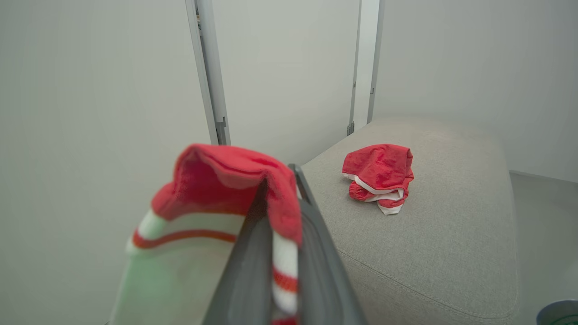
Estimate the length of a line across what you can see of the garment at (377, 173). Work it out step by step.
True size ~ 13.0 cm
Edge pixels: (370, 201), (385, 144)
Size in pixels = sqrt((385 - 370)**2 + (201 - 144)**2) = 59 px
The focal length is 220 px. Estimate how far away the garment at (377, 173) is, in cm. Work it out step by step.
Distance = focal length * true size / size in pixels = 220 * 13.0 / 59 = 48.5 cm
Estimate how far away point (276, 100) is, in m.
0.90
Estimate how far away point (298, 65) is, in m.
0.96
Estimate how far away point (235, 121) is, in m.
0.76
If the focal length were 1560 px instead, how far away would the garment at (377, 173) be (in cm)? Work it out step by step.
Distance = focal length * true size / size in pixels = 1560 * 13.0 / 59 = 343.7 cm
